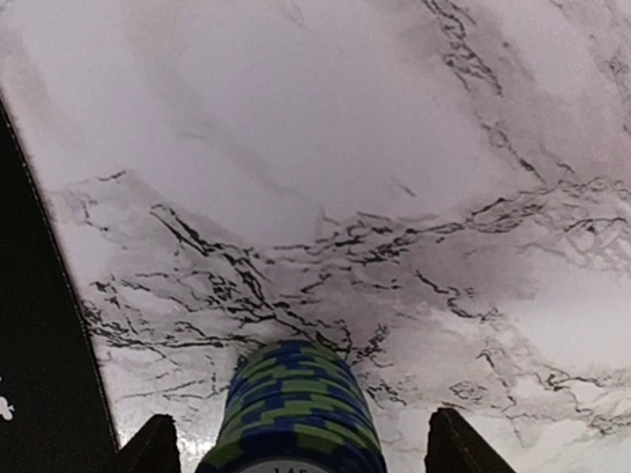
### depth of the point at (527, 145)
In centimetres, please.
13.9

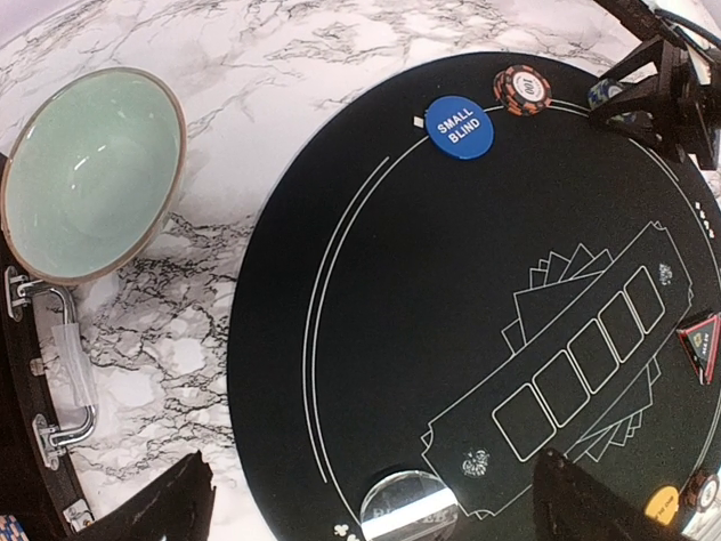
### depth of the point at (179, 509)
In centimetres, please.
7.4

